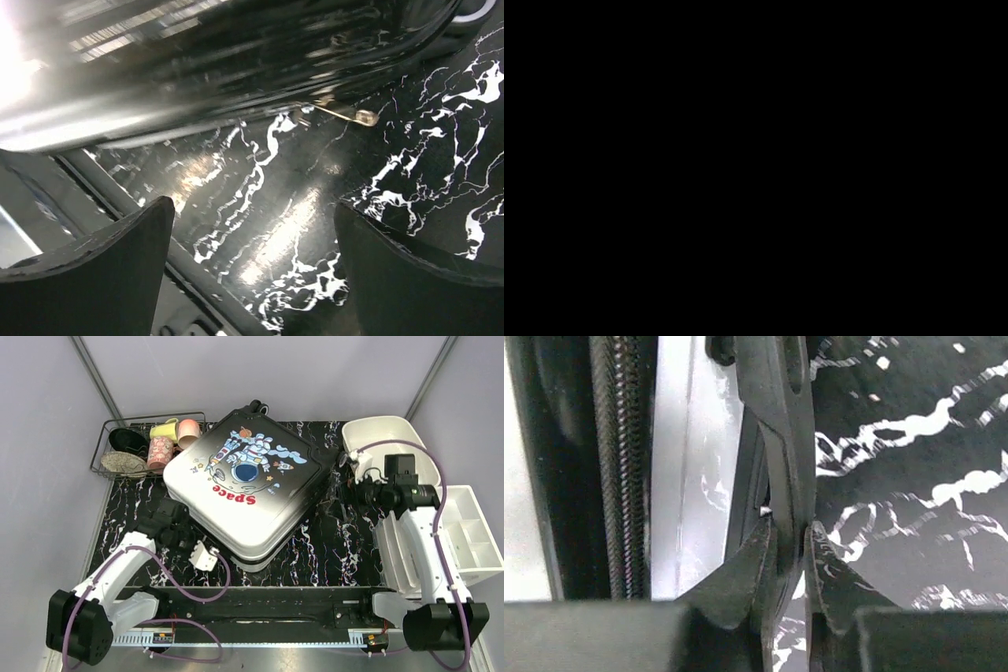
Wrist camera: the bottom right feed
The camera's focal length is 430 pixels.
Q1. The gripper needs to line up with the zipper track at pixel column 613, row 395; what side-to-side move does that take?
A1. left by 4.6cm

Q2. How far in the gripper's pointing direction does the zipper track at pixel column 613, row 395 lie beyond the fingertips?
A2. approx. 0.7cm

